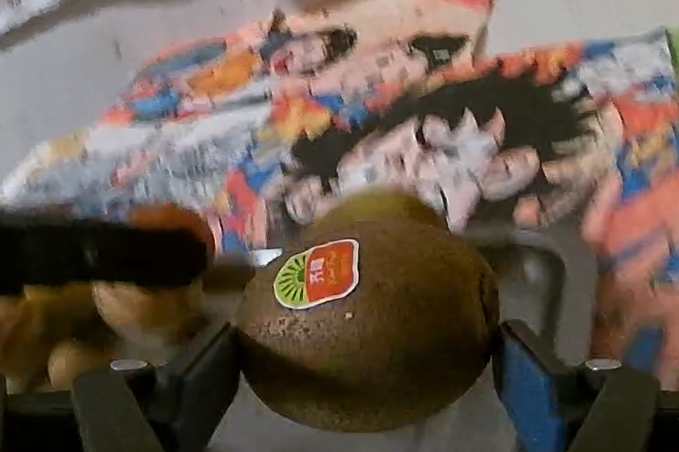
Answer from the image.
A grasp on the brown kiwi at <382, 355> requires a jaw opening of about 2.0 in.
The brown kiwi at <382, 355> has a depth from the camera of 4.7 in.
